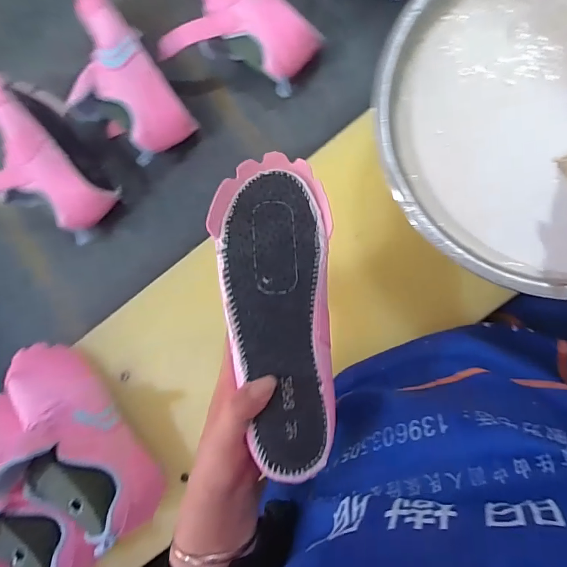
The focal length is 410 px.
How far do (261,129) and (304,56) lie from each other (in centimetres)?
10.9

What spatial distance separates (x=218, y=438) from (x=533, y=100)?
39.3 cm

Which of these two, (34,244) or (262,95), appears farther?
(34,244)

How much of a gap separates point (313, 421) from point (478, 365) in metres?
0.160

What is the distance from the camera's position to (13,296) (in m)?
0.700

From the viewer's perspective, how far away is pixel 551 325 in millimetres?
376

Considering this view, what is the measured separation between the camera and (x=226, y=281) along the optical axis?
31.4 cm

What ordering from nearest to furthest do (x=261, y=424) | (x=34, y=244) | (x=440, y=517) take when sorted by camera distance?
(x=440, y=517) → (x=261, y=424) → (x=34, y=244)

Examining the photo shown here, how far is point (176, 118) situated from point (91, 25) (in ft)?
0.543

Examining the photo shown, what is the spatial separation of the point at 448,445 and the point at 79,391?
1.425 ft

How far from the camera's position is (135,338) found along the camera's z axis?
1.820 feet

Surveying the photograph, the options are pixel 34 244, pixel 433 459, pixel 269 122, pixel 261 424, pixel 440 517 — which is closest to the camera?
pixel 440 517

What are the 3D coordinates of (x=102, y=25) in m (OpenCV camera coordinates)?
(-0.225, -0.336, 0.568)

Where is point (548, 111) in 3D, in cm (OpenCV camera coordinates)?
(24.4, -15.8, 33.0)

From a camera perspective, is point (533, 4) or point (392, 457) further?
point (533, 4)

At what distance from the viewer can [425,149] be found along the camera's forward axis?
1.210 ft

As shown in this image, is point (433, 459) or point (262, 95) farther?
point (262, 95)

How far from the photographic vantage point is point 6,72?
694 millimetres

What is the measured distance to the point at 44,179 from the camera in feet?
1.873

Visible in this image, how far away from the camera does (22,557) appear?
18.91 inches

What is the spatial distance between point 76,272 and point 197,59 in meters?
0.330

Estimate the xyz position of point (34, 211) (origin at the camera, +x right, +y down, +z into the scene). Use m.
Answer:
(-0.324, -0.099, 0.617)

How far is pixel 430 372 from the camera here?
35.2cm
